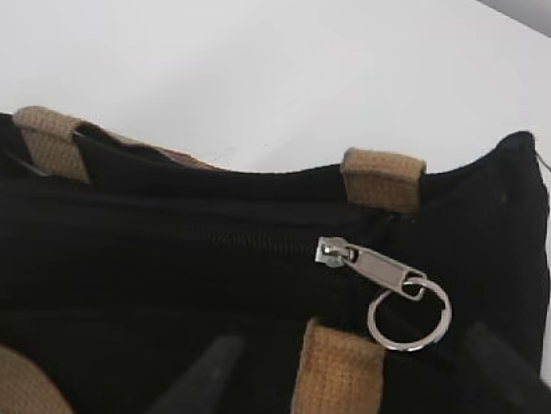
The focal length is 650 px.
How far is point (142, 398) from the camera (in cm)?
22.0
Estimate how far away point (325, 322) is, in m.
0.19
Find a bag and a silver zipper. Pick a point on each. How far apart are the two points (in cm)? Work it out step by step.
Bag: pixel (178, 349), depth: about 20.6 cm
Silver zipper: pixel (336, 252), depth: about 18.6 cm
Difference across the image: about 5.8 cm
Depth difference = 20.6 - 18.6 = 2.0 cm
Total distance = sqrt(difference across the image^2 + depth difference^2) = sqrt(5.8^2 + 2.0^2) = 6.1 cm
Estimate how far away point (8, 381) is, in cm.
22.2
